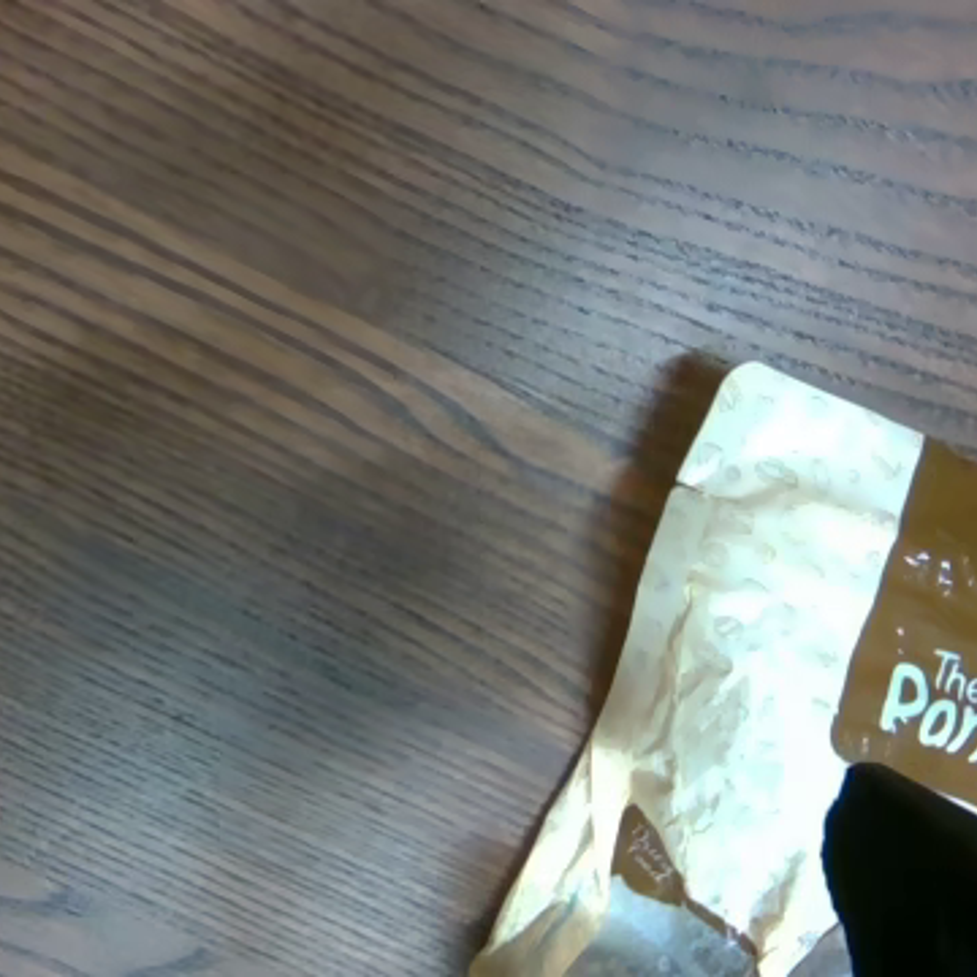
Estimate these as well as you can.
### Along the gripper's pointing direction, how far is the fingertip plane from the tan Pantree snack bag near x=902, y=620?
The tan Pantree snack bag: 2.9 inches.

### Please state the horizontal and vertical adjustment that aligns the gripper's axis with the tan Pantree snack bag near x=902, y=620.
Move the gripper 4.0 inches to the right and 1.1 inches down.

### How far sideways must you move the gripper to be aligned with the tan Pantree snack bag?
4.0 inches to the right.

